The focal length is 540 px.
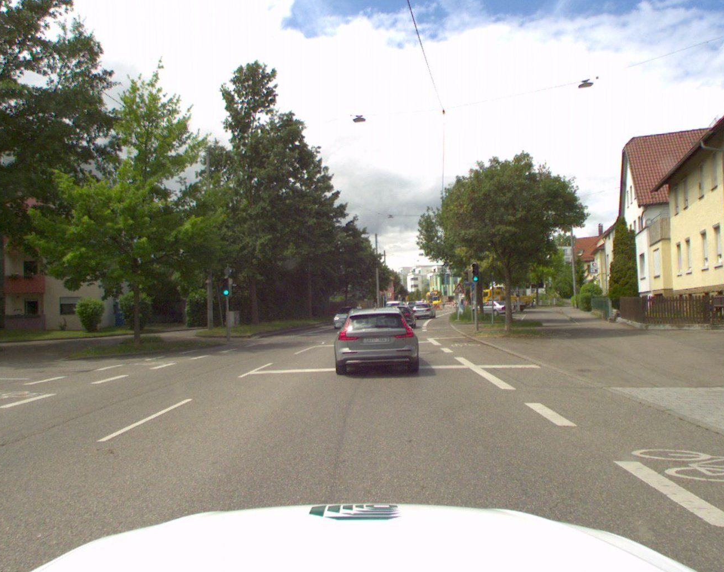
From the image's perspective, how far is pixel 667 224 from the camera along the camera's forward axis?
1199 inches

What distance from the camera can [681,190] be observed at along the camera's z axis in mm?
28208

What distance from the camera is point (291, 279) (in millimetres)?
51385

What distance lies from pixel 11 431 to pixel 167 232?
1527cm

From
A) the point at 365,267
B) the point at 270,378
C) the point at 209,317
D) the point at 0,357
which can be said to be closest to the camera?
the point at 270,378

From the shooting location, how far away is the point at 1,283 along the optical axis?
118 feet

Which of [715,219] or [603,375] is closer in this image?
[603,375]

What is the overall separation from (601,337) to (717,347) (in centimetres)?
505

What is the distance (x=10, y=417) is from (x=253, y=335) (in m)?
21.9

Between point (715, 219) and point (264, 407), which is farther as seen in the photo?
point (715, 219)

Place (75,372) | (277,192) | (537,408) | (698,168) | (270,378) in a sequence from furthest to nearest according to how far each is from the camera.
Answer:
(277,192) → (698,168) → (75,372) → (270,378) → (537,408)

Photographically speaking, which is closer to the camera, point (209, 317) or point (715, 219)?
point (715, 219)

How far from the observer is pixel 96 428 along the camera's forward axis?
24.0ft

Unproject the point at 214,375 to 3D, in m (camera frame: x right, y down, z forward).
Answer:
(-3.68, 2.18, 13.17)

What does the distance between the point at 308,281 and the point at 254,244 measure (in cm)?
2294

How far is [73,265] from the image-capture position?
1936 cm

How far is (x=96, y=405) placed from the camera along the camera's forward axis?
934 cm

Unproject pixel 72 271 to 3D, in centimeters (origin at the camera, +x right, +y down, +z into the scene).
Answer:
(-1155, -55, 2112)

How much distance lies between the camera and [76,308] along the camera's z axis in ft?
115

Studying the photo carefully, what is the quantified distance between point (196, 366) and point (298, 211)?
60.4 feet

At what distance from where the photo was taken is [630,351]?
15.0 m

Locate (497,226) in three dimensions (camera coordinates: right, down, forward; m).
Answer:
(5.04, -2.19, 20.46)

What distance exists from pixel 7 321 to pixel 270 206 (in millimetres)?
20169
